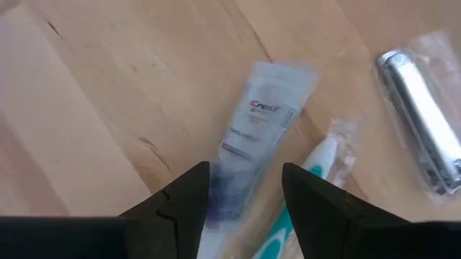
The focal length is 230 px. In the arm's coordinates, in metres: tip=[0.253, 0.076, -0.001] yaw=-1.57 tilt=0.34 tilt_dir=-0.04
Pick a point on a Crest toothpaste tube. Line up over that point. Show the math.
Crest toothpaste tube: at (256, 137)
Spot straight below the gripper: (250, 171)
Error right in the picture ≈ 0.003 m
Error up in the picture ≈ 0.015 m
Picture right, in the arm's axes = (cos(yaw), sin(yaw)) = (cos(-1.57), sin(-1.57)) = (0.001, -1.000)
Picture up, in the arm's axes = (-sin(yaw), cos(yaw)) = (1.000, 0.001)
Move = error right × picture right + error up × picture up = 0.003 × (0.001, -1.000) + 0.015 × (1.000, 0.001) = (0.015, -0.003) m
Goal = tip + move = (0.253, 0.076) + (0.015, -0.003) = (0.268, 0.073) m
Length of the move = √(0.015² + (-0.003)²) = 0.015 m
Lined up before the move (within 0.02 m)? 0.015 < 0.02, so yes
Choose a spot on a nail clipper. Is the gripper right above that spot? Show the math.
Nail clipper: at (421, 122)
Spot straight below the gripper: (250, 171)
Error right in the picture ≈ 0.087 m
Error up in the picture ≈ 0.023 m
Picture right, in the arm's axes = (cos(yaw), sin(yaw)) = (cos(-1.57), sin(-1.57)) = (0.001, -1.000)
Picture up, in the arm's axes = (-sin(yaw), cos(yaw)) = (1.000, 0.001)
Move = error right × picture right + error up × picture up = 0.087 × (0.001, -1.000) + 0.023 × (1.000, 0.001) = (0.023, -0.087) m
Goal = tip + move = (0.253, 0.076) + (0.023, -0.087) = (0.276, -0.011) m
Length of the move = √(0.023² + (-0.087)²) = 0.090 m
Lined up (within 0.02 m)? 0.090 ≥ 0.02, so no
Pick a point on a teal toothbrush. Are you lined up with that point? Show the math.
Teal toothbrush: at (323, 156)
Spot straight below the gripper: (250, 171)
Error right in the picture ≈ 0.038 m
Error up in the picture ≈ 0.006 m
Picture right, in the arm's axes = (cos(yaw), sin(yaw)) = (cos(-1.57), sin(-1.57)) = (0.001, -1.000)
Picture up, in the arm's axes = (-sin(yaw), cos(yaw)) = (1.000, 0.001)
Move = error right × picture right + error up × picture up = 0.038 × (0.001, -1.000) + 0.006 × (1.000, 0.001) = (0.006, -0.038) m
Goal = tip + move = (0.253, 0.076) + (0.006, -0.038) = (0.259, 0.038) m
Length of the move = √(0.006² + (-0.038)²) = 0.038 m
Lined up (within 0.02 m)? 0.038 ≥ 0.02, so no
